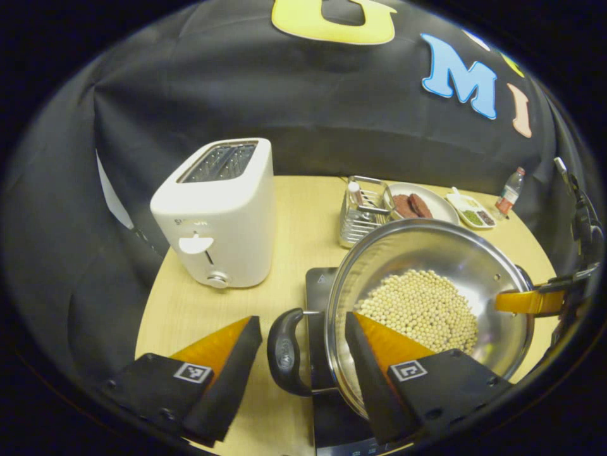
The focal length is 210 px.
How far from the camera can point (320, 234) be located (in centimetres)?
38.3

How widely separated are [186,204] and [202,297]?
0.594ft

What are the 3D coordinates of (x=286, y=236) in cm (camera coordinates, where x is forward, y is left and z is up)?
(37.3, 3.2, -1.8)

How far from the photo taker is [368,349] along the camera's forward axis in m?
0.087

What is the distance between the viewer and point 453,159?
0.490m

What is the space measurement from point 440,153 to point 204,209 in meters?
0.653

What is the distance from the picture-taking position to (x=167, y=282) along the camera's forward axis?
0.267 metres

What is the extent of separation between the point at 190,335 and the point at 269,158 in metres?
0.307

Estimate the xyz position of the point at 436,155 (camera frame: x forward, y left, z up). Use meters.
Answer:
(0.489, -0.414, 0.255)

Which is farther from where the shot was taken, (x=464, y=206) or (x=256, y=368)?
(x=464, y=206)

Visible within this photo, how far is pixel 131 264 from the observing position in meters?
0.361

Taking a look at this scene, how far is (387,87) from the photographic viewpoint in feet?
1.160

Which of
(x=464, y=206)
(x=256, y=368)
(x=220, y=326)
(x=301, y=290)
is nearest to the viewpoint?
(x=256, y=368)

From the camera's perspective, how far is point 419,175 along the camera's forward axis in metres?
0.546

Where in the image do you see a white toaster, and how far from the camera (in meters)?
(216, 212), 0.164 meters

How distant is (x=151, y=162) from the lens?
1.455 ft

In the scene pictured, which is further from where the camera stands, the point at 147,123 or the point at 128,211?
the point at 128,211

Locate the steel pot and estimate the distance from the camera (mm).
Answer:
(431, 297), 196 mm

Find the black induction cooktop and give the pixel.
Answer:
[318, 282]

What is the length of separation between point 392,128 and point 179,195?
1.709 feet
